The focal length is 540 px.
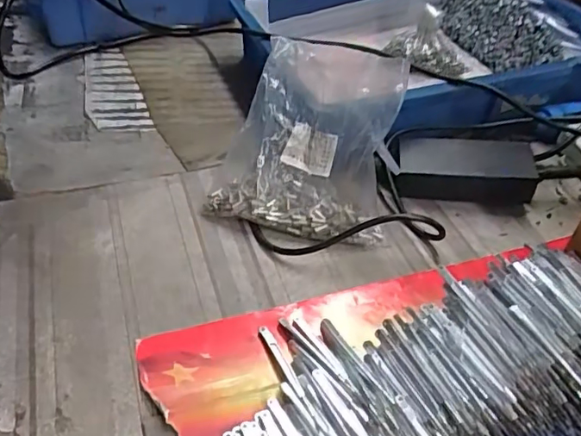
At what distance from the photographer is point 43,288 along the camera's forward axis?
431 mm

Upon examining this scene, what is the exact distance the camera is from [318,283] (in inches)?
17.99

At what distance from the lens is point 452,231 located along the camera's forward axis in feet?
1.665

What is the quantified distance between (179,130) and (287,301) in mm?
250

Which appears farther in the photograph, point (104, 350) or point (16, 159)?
point (16, 159)

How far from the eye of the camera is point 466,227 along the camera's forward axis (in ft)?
1.682

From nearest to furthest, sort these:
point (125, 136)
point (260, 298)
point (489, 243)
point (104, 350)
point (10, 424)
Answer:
1. point (10, 424)
2. point (104, 350)
3. point (260, 298)
4. point (489, 243)
5. point (125, 136)

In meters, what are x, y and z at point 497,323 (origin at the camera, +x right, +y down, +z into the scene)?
(0.150, 0.076, 0.394)

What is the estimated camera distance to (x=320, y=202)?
1.606ft

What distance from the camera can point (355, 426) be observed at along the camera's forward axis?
358 millimetres

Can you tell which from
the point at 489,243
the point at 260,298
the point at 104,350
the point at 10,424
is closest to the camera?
the point at 10,424

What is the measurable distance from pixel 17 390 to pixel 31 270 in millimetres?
104

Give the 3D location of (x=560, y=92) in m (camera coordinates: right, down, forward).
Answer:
(0.306, -0.142, 0.616)

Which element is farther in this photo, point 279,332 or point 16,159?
point 16,159

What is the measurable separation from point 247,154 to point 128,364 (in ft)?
0.726

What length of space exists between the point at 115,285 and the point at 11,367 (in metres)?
0.093

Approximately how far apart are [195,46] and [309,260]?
1.241 ft

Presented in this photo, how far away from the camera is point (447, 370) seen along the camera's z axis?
376mm

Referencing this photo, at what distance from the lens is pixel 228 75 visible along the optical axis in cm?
67.7

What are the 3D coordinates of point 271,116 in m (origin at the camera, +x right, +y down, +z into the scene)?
(-0.017, -0.091, 0.492)

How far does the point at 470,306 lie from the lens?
0.404 m

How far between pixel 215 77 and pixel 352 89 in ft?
0.815
